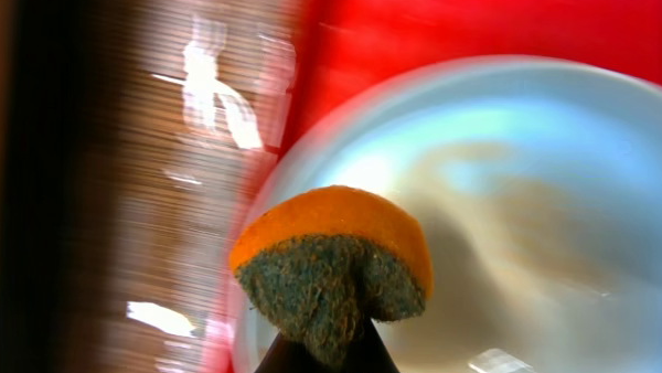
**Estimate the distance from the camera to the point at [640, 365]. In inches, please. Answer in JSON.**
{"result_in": 5.3}

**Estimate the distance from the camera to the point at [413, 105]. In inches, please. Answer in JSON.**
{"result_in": 5.4}

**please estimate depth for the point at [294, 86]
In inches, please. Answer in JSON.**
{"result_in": 5.7}

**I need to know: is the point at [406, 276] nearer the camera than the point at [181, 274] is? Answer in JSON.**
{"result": true}

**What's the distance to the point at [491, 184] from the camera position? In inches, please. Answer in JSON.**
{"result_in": 5.3}

